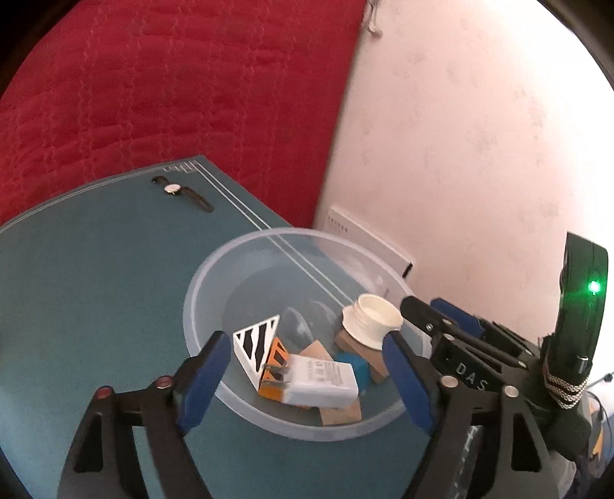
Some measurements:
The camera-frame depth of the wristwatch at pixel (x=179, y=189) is 34.9 cm.
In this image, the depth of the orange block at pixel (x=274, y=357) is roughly 16.2 cm.
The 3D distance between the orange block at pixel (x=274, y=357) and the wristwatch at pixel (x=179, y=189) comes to 33.9 cm.
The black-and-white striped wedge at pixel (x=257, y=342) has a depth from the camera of 16.8 cm.
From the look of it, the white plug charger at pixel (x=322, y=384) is 12.7 cm from the camera.
